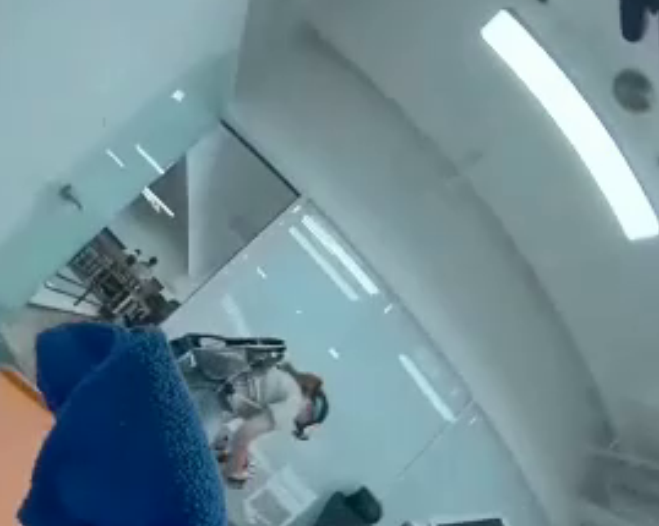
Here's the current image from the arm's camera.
Which is nearer to the camera, would you say: point (420, 495) or the cloth near (131, 492)?
=> the cloth near (131, 492)
the camera and point (3, 309) more than 3 feet apart?
=> yep
Point (251, 1) is how far from the camera?
=> 7.3 feet
What distance is there between point (251, 1) and the cloth near (131, 492)?
=> 9.2 feet
Out of point (42, 160) and point (439, 329), which one is the farther away?
=> point (439, 329)
